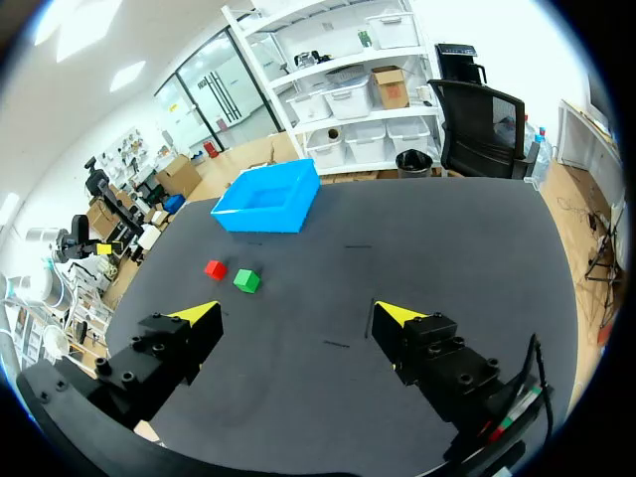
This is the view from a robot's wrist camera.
Can you tell me which is farther away, the surface at (x=457, y=140) or the surface at (x=342, y=396)?
A. the surface at (x=457, y=140) B. the surface at (x=342, y=396)

A. the surface at (x=457, y=140)

how much farther is the surface at (x=252, y=115) compared to the surface at (x=426, y=230)
A. 116in B. 213in C. 390in

A. 116in

How far off is the surface at (x=231, y=162) from whoever took this picture?
A. 83in B. 122in

B. 122in

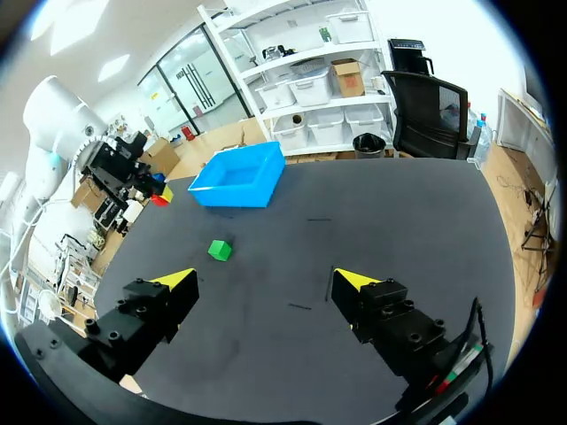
Can you tell me which is farther away, the surface at (x=177, y=157) or the surface at (x=371, y=240)?
A. the surface at (x=177, y=157) B. the surface at (x=371, y=240)

A. the surface at (x=177, y=157)

how much farther is the surface at (x=228, y=173) compared to the surface at (x=253, y=227)
A. 8in B. 4in

A. 8in

How far off is the surface at (x=317, y=74) from whoever took this picture?
A. 40in B. 25in C. 15in

A. 40in

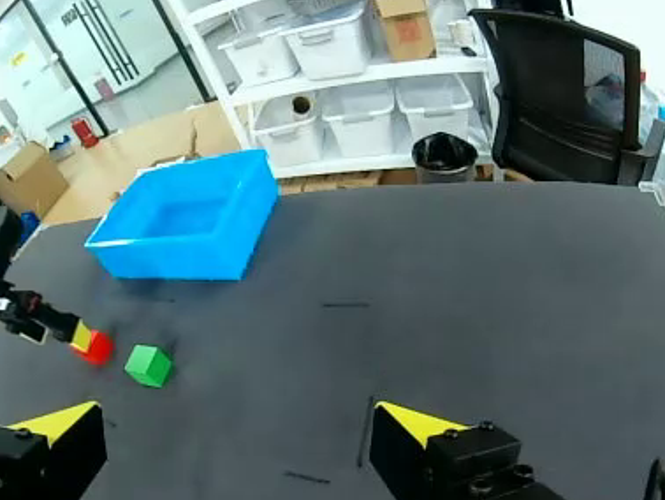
Can you tell me which is farther away, the surface at (x=102, y=375) or the surface at (x=111, y=37)?
A. the surface at (x=102, y=375) B. the surface at (x=111, y=37)

B. the surface at (x=111, y=37)

how much farther is the surface at (x=168, y=87) compared to the surface at (x=139, y=368)
A. 238in B. 490in C. 115in D. 56in

C. 115in

How far off is the surface at (x=122, y=27) from whoever took this picture?
A. 167in B. 108in

B. 108in

